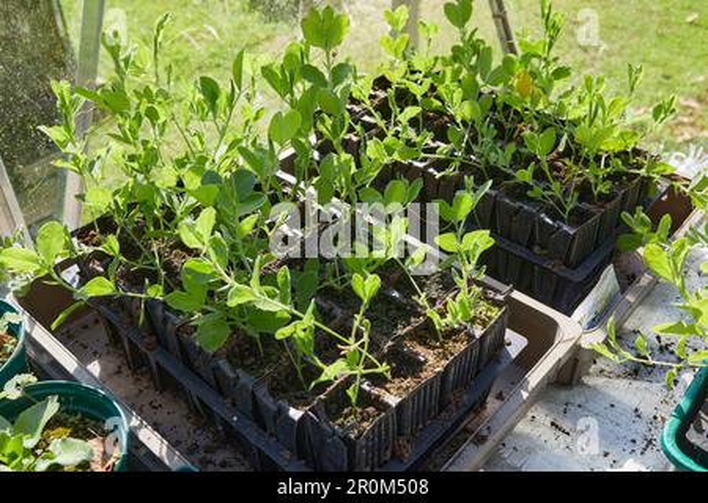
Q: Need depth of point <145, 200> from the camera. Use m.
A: Approximately 1.18 metres.
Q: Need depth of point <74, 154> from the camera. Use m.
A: Approximately 1.17 metres.
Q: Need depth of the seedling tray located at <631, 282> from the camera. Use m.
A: Approximately 1.39 metres.
